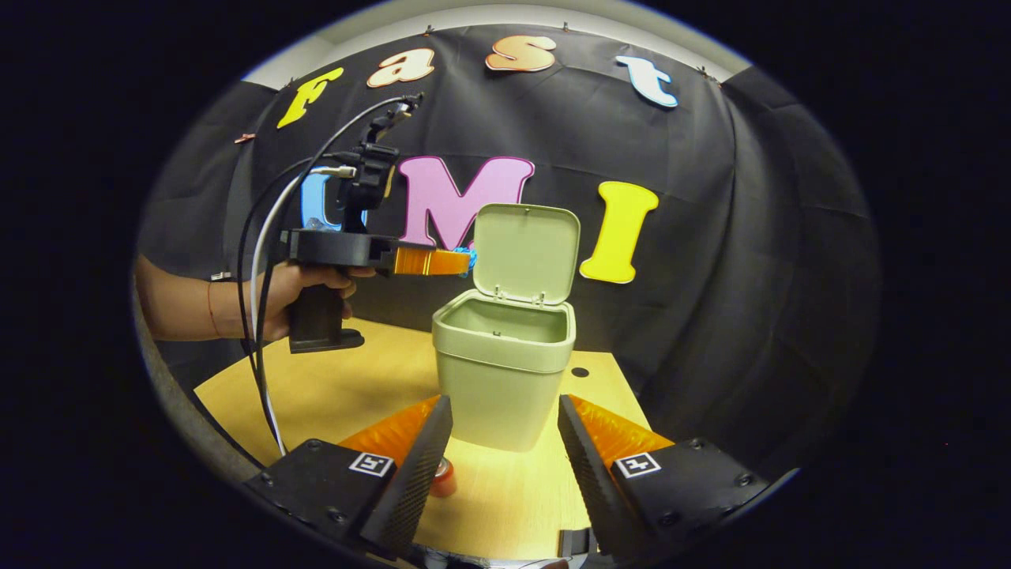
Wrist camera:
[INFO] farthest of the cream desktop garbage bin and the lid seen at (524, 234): the cream desktop garbage bin
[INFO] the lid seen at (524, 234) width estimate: 183 millimeters
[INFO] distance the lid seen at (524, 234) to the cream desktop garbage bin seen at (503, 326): 216 millimeters
